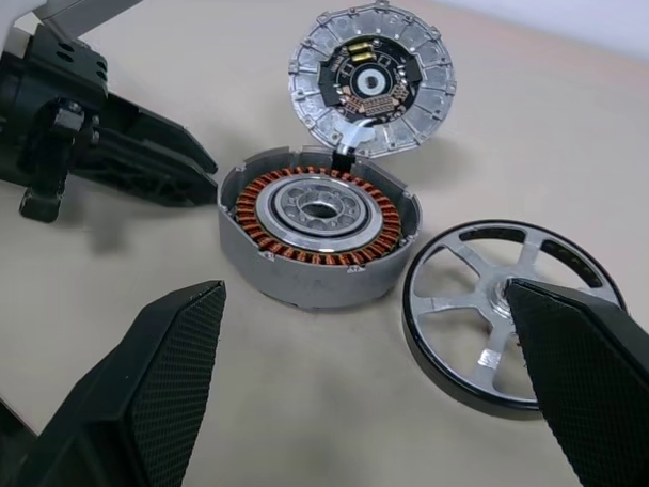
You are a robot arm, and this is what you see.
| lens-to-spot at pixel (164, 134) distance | 22 cm. |
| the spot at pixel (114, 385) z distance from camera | 6 cm. |
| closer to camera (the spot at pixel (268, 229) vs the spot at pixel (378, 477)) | The spot at pixel (378, 477). |
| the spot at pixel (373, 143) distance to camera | 23 cm. |
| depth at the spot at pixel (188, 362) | 8 cm. |
